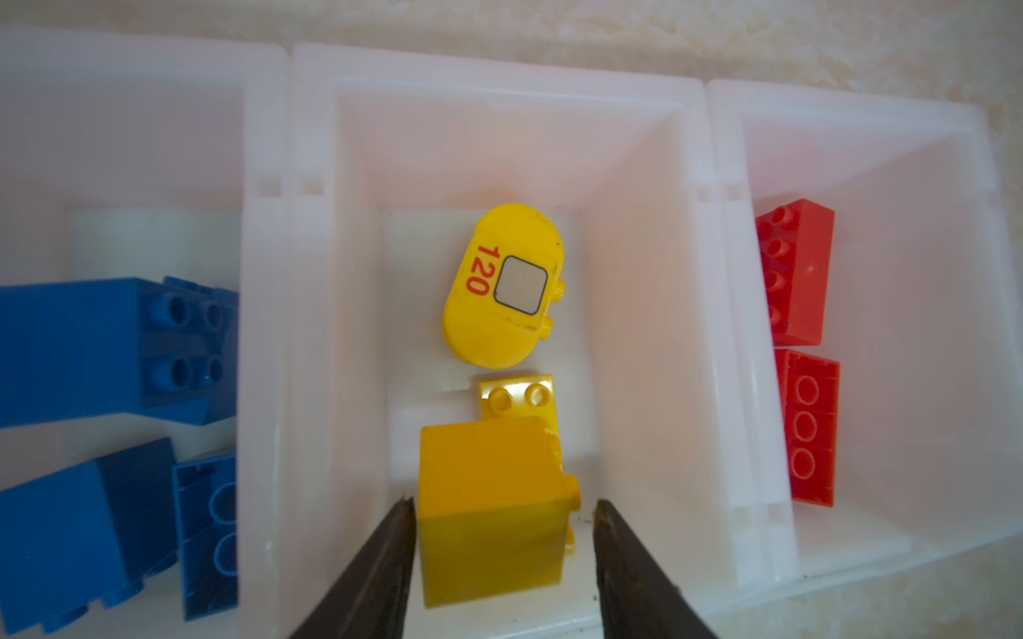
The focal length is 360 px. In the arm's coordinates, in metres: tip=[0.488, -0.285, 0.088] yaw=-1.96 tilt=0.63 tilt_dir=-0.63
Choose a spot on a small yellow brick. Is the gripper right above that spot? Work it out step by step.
Small yellow brick: at (517, 398)
Going straight down, the gripper lands at: (502, 519)
Error right in the image ≈ 0.015 m
Error up in the image ≈ 0.026 m
Image right, in the arm's axes = (cos(yaw), sin(yaw)) = (cos(-1.96), sin(-1.96)) = (-0.379, -0.925)
Image up, in the arm's axes = (-sin(yaw), cos(yaw)) = (0.925, -0.379)
Move = error right × image right + error up × image up = 0.015 × (-0.379, -0.925) + 0.026 × (0.925, -0.379) = (0.018, -0.024) m
New position = tip + move = (0.488, -0.285) + (0.018, -0.024) = (0.506, -0.309) m
Distance to move = √(0.018² + (-0.024)²) = 0.030 m
Lined up (within 0.02 m)? 0.030 ≥ 0.02, so no
